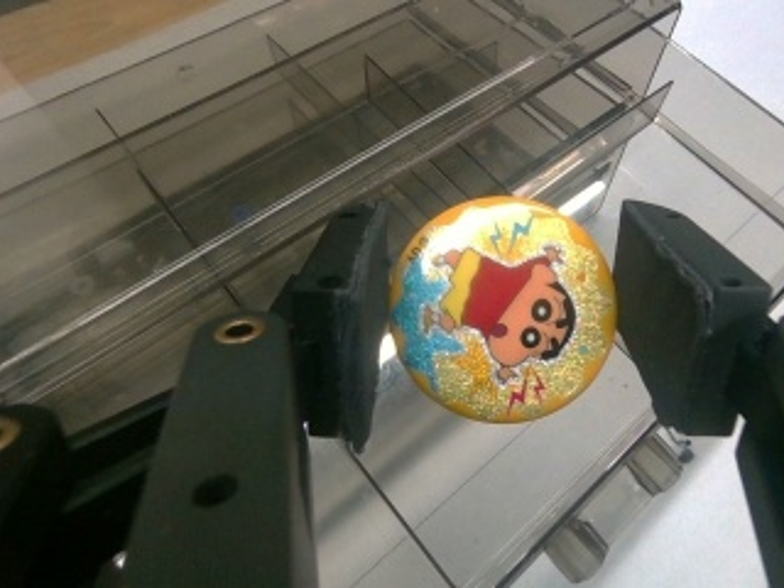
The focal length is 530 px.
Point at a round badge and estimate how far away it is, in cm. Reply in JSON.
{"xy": [501, 302], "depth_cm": 9.6}
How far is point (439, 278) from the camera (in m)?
0.098
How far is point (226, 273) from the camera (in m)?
0.113
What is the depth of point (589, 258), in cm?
10.1
